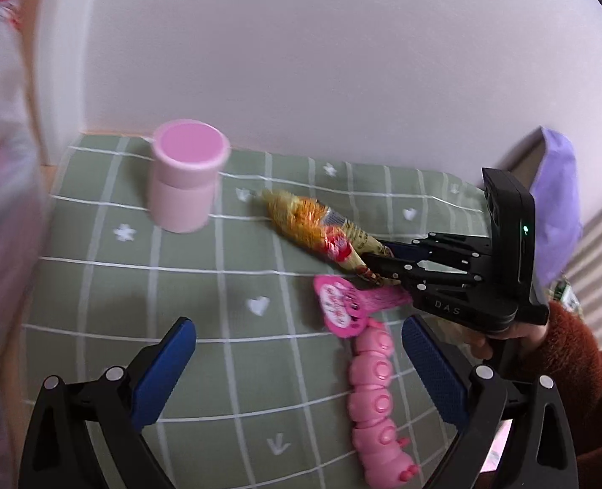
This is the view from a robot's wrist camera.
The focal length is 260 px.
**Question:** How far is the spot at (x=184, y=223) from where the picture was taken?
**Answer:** 17.4 cm

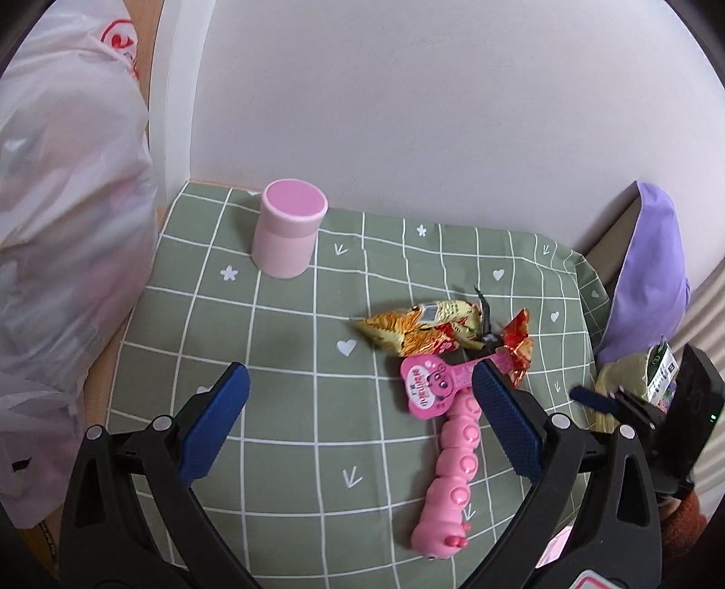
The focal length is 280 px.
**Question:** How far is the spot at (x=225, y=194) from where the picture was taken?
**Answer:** 24.3 cm

